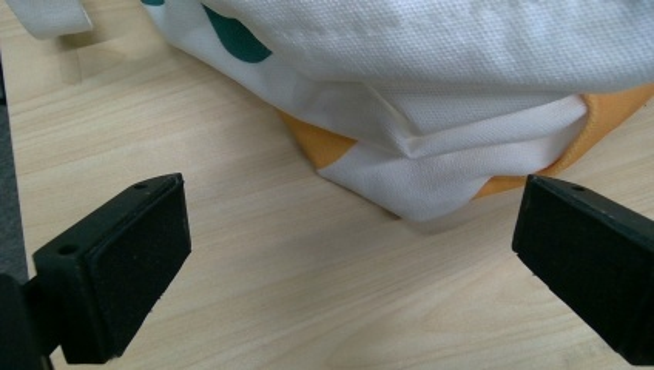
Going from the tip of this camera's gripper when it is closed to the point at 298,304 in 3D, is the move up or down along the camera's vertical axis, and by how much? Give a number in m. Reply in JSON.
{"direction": "down", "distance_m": 0.045}

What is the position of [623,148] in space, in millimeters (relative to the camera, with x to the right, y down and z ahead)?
(146, -17, 162)

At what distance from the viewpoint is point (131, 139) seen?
161 millimetres

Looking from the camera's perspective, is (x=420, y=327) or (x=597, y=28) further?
(x=420, y=327)

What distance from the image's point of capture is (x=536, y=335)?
0.465 ft

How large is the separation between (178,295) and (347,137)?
9.9 cm

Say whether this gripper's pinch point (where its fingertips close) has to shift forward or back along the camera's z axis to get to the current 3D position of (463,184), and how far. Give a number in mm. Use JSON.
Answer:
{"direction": "forward", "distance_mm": 19}

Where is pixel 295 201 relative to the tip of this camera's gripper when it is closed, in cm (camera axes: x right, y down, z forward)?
(-2.5, 0.1, 4.2)

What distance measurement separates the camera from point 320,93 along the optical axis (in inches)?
4.74

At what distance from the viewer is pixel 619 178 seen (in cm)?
15.8

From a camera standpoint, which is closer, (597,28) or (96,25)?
(597,28)

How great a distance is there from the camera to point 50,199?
0.503 feet

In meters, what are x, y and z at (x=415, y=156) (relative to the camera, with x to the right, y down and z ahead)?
(0.031, -0.010, 0.115)

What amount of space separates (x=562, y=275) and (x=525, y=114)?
0.176 ft

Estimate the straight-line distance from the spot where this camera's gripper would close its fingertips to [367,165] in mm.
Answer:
32

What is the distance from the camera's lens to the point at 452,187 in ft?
0.434

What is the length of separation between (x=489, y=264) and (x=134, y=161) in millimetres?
171

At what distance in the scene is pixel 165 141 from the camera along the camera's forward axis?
16.1cm

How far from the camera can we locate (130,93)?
16.7 cm

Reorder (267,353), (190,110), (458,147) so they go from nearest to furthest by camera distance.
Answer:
(458,147)
(267,353)
(190,110)

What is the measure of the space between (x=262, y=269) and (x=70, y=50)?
153 millimetres

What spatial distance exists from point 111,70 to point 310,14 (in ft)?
0.464

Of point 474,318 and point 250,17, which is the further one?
point 474,318

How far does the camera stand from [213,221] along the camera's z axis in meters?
0.152

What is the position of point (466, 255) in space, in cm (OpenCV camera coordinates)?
(6.3, 3.2, 15.0)

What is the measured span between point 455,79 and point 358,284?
0.316 ft

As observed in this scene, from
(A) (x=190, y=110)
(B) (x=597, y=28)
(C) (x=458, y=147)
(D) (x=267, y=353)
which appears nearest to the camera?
(B) (x=597, y=28)
